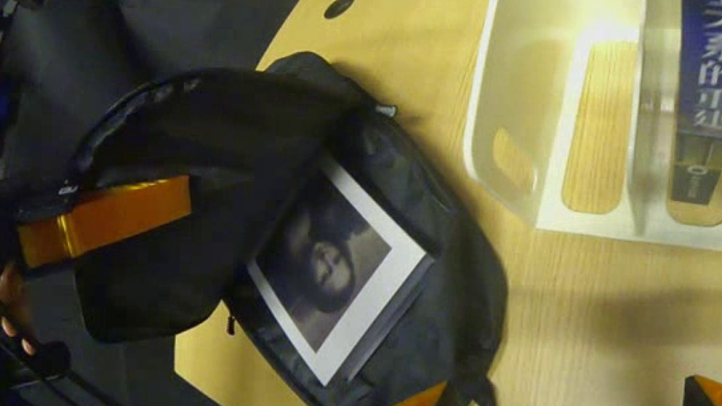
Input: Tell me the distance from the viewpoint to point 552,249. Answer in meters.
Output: about 0.286 m
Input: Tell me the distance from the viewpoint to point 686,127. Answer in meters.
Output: about 0.138 m
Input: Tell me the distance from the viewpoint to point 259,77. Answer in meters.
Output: about 0.282 m
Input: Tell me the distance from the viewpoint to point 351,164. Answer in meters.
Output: about 0.394 m
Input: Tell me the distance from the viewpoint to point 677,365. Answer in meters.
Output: about 0.202 m
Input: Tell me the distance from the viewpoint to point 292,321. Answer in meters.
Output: about 0.399 m
